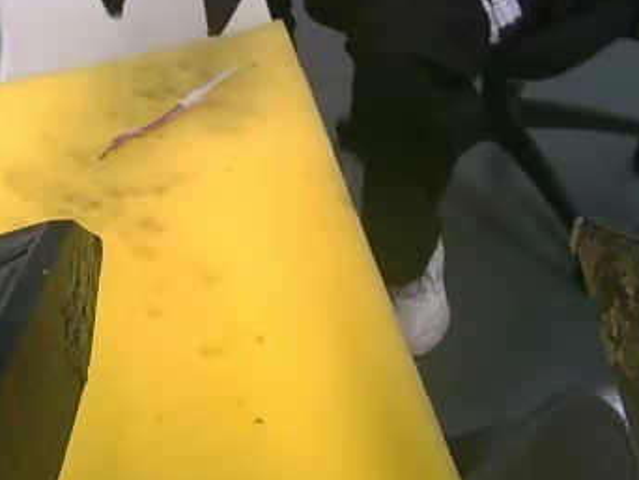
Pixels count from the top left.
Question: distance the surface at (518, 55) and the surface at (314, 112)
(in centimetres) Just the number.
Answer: 67.8

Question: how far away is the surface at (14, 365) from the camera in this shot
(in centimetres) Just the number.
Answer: 6.5

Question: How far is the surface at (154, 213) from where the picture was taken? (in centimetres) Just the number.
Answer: 26.4

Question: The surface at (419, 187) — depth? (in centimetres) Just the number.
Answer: 93.9

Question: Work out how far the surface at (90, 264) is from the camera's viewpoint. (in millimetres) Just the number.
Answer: 97

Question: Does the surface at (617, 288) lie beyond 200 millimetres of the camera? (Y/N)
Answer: N

